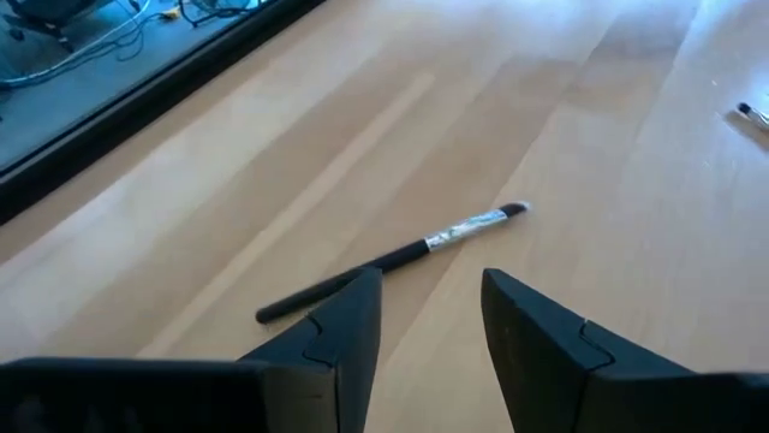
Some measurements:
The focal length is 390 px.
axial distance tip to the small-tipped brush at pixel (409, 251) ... 6.6 cm
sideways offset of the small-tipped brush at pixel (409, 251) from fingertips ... Left: 0.1 cm
